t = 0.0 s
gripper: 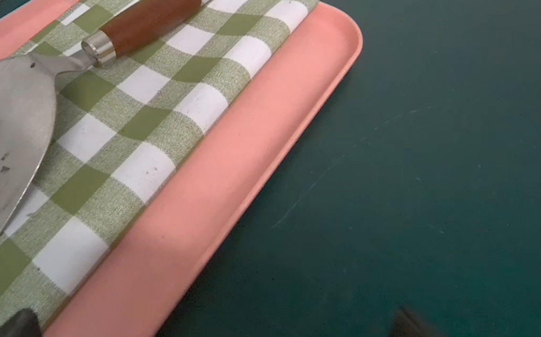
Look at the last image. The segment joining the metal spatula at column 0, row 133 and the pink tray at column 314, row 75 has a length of 17.7 cm.
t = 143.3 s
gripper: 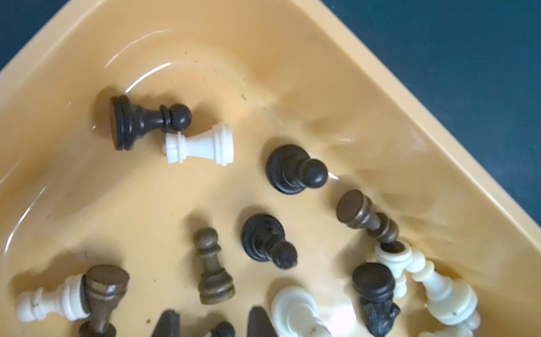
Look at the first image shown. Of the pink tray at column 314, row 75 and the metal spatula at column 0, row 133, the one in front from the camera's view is the metal spatula.
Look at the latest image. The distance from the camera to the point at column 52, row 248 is 13.4 cm.
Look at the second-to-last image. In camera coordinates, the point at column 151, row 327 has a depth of 13.9 cm.
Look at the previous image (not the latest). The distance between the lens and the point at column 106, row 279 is 14.5 cm.
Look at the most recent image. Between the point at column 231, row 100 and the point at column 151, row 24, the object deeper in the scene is the point at column 231, row 100.
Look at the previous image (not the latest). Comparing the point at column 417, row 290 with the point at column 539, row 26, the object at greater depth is the point at column 539, row 26.
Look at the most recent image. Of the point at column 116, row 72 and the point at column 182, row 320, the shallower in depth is the point at column 116, row 72.
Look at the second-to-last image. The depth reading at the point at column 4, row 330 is 7.8 cm.
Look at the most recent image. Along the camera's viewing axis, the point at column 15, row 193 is 12.5 cm out.
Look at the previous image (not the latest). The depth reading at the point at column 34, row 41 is 21.4 cm.
